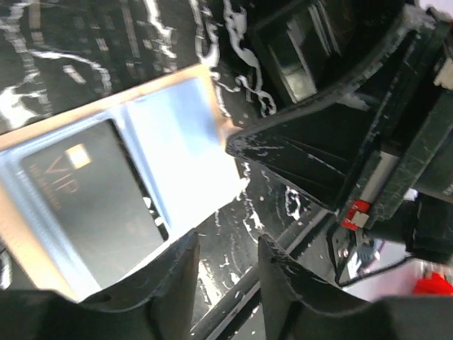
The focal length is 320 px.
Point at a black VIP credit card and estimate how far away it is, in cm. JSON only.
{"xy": [89, 183], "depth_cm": 18.0}
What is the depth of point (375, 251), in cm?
51.0
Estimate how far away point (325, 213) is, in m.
0.407
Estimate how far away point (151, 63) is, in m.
0.200
